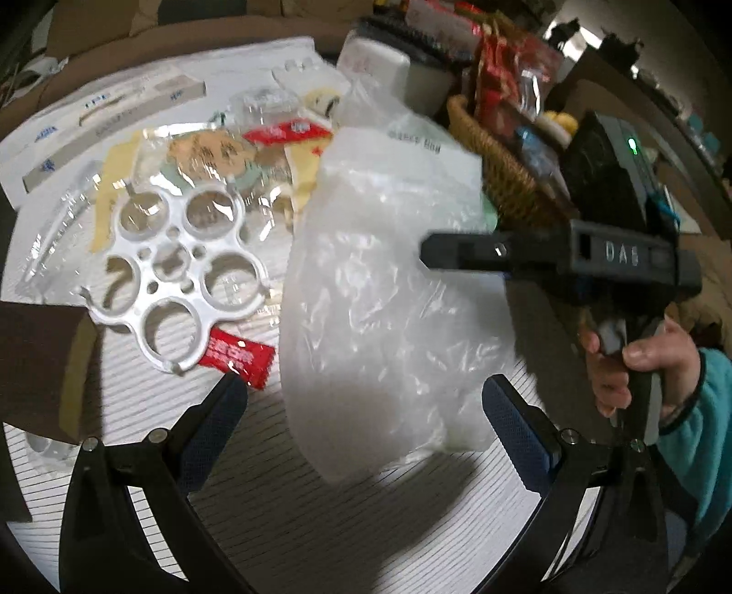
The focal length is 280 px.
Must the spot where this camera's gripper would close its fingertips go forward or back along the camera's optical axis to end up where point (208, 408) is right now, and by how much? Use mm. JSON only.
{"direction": "back", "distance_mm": 54}

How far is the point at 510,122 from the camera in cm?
26.1

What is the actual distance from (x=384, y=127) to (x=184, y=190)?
14.9 cm

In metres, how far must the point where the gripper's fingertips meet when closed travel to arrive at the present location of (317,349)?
0.02

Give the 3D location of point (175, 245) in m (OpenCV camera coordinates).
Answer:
(-0.106, -0.028, 0.132)

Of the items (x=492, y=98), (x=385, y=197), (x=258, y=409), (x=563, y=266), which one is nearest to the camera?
(x=563, y=266)

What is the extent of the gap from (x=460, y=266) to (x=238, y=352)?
121mm

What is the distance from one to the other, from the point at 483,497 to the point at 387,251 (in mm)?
165

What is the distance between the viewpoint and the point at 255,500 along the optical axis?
0.340 ft

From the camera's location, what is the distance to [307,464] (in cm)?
12.1

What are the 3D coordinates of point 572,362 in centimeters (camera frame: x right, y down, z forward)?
(20.1, 6.4, 21.1)

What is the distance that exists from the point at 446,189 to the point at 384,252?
0.235 ft

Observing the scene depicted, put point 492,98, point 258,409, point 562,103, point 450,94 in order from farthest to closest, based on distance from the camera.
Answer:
1. point 562,103
2. point 450,94
3. point 492,98
4. point 258,409

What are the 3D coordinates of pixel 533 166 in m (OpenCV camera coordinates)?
(0.187, -0.142, 0.245)

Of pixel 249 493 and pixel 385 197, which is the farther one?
pixel 385 197

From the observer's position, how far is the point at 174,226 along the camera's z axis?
0.435 ft

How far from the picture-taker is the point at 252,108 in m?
0.21

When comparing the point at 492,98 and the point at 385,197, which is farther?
the point at 492,98

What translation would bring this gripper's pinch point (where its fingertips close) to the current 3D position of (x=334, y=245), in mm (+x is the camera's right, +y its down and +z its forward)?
(-15, -61, 15)

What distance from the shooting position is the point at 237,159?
164 mm

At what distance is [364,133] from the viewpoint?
0.18 m

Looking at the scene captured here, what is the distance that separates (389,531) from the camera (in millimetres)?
112

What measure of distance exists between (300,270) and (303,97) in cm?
26.0

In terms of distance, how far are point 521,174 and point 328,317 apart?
200 millimetres

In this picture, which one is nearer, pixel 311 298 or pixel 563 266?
pixel 563 266

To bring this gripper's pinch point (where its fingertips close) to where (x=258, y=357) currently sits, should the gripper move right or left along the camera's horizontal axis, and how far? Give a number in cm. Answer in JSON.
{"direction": "left", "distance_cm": 5.5}

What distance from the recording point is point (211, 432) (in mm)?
74
